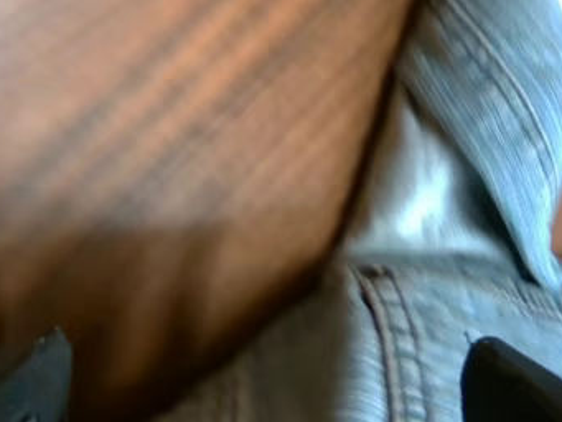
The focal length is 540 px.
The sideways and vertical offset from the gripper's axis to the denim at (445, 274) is 6 cm right and 3 cm down.
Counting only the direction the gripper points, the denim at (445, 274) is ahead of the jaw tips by 7 cm.
